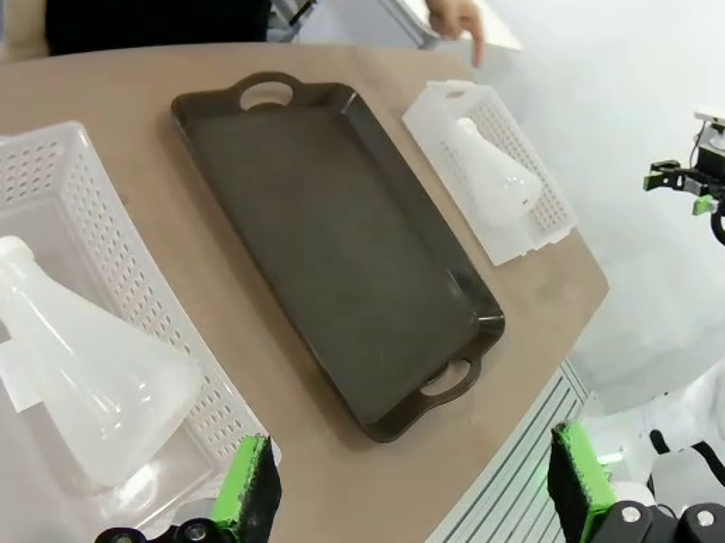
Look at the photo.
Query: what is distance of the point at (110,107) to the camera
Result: Approx. 442 millimeters
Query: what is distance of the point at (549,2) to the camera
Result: Approx. 1411 millimeters
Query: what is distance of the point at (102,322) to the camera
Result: Approx. 287 millimeters
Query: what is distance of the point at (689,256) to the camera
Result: Approx. 1333 millimeters
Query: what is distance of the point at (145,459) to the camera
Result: Approx. 262 millimeters
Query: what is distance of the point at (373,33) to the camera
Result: Approx. 1868 millimeters
